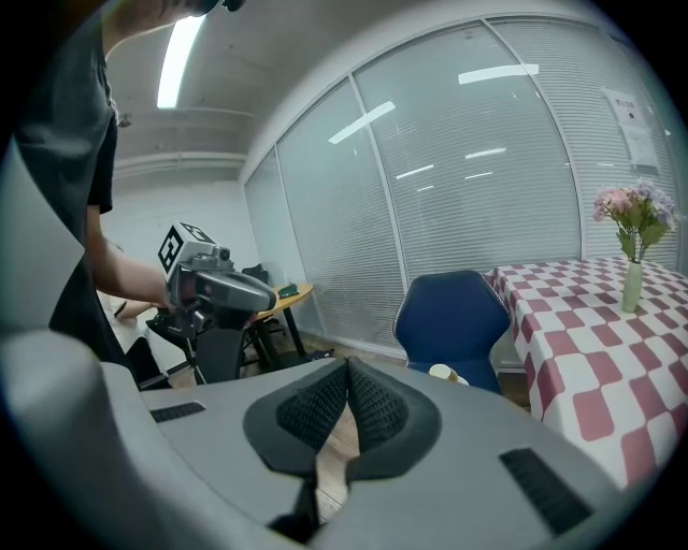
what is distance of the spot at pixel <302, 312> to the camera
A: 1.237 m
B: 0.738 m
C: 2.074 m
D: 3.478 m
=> C
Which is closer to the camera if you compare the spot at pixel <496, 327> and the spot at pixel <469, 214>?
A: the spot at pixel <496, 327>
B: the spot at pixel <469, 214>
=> A
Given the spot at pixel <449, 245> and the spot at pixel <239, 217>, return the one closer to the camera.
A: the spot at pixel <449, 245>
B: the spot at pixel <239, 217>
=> A
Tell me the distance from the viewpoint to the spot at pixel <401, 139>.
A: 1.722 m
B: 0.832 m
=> B
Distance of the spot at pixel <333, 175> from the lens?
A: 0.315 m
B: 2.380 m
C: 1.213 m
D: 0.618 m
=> C
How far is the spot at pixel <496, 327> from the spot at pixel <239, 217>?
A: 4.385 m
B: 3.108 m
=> B
